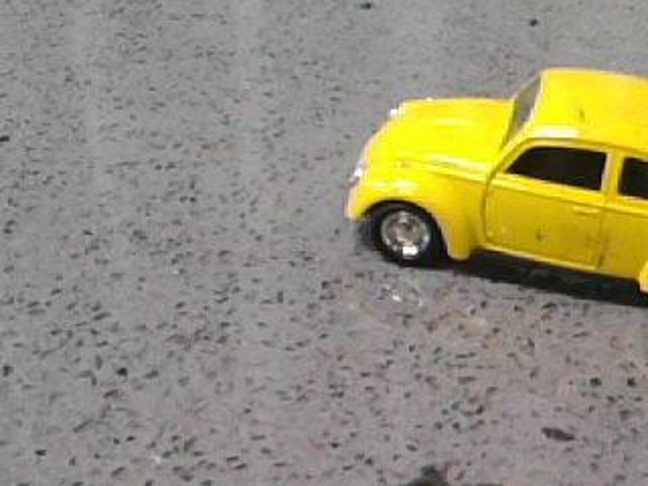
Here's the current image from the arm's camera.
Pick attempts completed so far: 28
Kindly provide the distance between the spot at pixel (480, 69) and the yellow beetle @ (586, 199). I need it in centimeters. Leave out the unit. 11.9
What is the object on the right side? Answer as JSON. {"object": "yellow toy car"}
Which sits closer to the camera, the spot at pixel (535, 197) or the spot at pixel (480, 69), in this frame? spot at pixel (535, 197)
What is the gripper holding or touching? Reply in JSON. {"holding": null, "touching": null}
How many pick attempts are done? 28 pick attempts
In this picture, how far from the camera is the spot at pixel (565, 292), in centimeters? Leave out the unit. 22.1
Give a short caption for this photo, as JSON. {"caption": "A yellow toy car on a speckled grey surface"}
